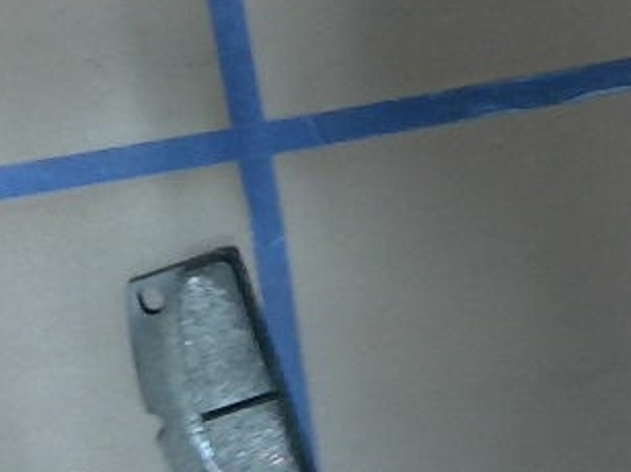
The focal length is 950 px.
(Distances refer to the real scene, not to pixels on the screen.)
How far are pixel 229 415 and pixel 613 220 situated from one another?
0.423ft

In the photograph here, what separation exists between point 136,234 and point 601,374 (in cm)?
14.9

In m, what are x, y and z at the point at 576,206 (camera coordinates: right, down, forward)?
(0.078, -0.009, 0.287)

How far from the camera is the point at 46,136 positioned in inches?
10.86

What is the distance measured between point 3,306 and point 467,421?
146 mm

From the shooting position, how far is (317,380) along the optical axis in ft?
0.974

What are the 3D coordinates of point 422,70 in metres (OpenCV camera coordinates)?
(0.031, -0.048, 0.275)

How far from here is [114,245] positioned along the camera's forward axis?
0.284 m

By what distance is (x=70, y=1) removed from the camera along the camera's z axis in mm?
267

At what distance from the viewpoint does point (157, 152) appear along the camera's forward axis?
27.8cm

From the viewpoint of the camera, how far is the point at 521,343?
0.973 ft

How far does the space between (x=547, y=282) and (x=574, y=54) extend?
69mm

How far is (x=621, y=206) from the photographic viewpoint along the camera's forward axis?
11.31 inches

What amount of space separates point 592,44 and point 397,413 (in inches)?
4.98

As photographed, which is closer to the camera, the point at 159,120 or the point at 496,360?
the point at 159,120

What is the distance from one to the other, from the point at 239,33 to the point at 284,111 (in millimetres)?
26

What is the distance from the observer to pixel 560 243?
28.9cm

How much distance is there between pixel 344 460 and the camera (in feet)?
0.996

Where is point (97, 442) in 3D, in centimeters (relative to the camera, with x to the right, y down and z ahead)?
(-6.7, 6.3, 29.9)
